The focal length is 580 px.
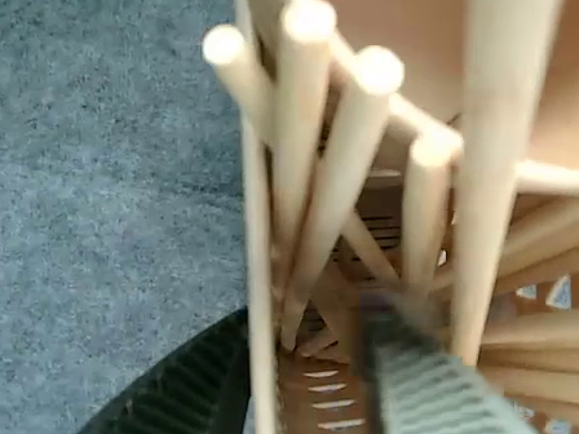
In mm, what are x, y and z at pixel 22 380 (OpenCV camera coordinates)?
(-118, 72, 258)

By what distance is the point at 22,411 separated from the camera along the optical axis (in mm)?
259

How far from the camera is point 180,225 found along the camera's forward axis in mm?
250

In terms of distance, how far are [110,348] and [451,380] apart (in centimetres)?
18.9

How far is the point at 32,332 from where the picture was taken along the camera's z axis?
0.844 feet

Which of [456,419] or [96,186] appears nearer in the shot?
[456,419]

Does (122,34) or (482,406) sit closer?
(482,406)

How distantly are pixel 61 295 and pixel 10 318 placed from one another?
2.5 cm

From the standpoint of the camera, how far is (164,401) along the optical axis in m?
0.098

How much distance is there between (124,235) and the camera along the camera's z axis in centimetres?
25.2

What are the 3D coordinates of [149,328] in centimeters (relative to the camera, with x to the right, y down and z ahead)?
(-6.1, 4.8, 25.3)

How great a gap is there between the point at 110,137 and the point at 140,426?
18.2cm

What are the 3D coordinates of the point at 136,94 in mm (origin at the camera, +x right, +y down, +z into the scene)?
(-65, -52, 251)

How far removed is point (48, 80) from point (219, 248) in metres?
0.103

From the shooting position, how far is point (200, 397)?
0.101 metres

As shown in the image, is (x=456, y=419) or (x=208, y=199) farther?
(x=208, y=199)

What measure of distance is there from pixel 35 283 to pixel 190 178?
0.083 m

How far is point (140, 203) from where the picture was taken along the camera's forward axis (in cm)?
25.2

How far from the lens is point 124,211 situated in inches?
9.93

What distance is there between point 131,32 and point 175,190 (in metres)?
0.069

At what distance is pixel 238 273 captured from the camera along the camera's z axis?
0.249m
